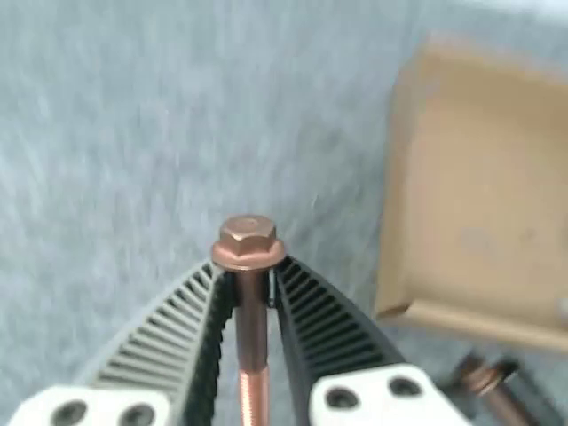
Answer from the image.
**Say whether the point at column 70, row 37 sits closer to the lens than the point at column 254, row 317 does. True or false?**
false

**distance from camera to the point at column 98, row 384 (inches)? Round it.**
3 inches

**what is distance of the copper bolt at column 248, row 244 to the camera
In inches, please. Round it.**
4 inches

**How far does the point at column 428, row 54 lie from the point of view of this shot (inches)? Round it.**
9 inches

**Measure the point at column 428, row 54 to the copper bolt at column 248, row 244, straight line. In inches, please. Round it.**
7 inches

